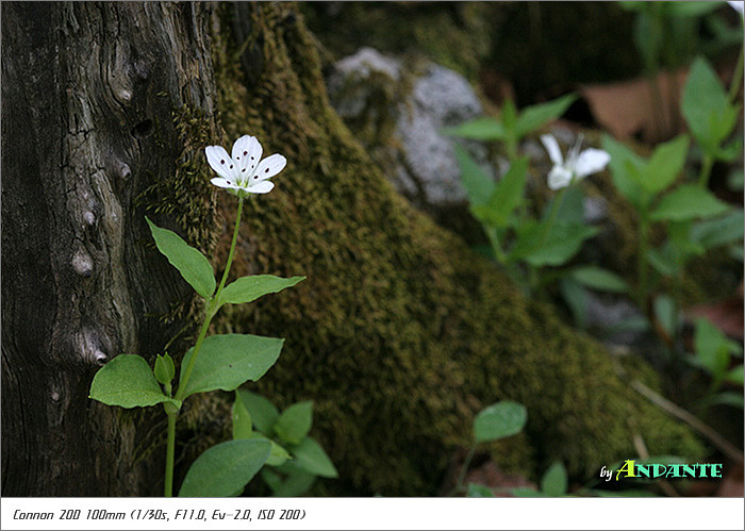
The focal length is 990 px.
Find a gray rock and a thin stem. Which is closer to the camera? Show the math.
Gray rock: at (409, 122), depth ~ 35.2 cm
Thin stem: at (212, 307), depth ~ 21.8 cm
Comparison: 21.8 < 35.2
Closer to the camera: thin stem
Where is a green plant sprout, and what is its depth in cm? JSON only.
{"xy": [212, 349], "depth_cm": 22.9}
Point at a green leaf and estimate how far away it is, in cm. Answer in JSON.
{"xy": [230, 362], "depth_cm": 22.7}
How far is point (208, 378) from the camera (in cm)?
22.6
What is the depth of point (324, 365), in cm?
28.4
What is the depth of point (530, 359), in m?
0.32
